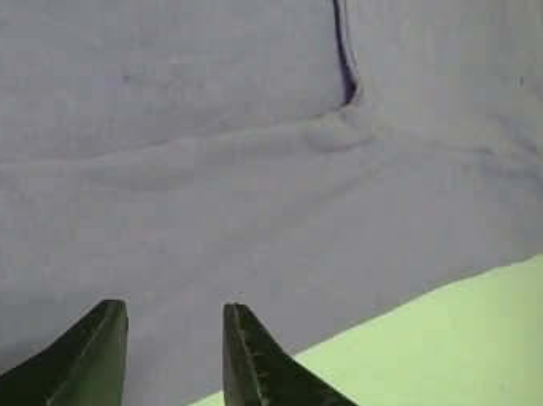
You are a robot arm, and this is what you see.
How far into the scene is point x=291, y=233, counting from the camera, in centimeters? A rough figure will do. around 26 cm
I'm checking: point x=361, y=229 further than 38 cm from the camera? nope
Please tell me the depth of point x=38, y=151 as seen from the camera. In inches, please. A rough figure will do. around 7 in
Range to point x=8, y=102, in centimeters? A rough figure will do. around 18 cm
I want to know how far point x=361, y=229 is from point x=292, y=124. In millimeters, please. around 62 mm
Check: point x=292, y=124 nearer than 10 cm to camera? nope
